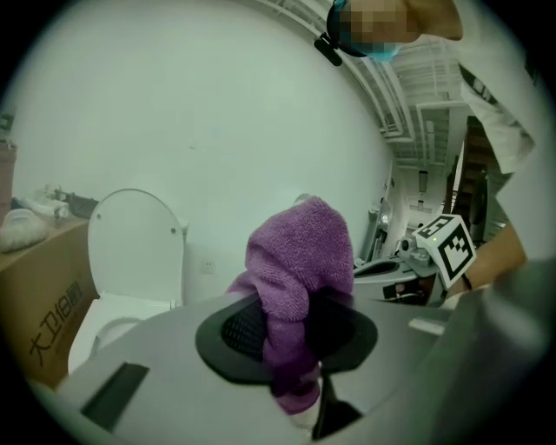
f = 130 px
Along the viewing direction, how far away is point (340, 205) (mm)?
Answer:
1203 mm, roughly.
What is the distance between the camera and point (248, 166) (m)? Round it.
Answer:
Looks like 0.68 m.
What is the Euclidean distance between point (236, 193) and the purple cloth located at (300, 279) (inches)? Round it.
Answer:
Approximately 26 in.
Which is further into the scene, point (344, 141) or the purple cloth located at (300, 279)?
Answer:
Looks like point (344, 141).
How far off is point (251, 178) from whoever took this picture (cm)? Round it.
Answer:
About 71 cm.
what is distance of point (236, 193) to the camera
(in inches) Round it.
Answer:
Point (236, 193) sits about 27 in away.
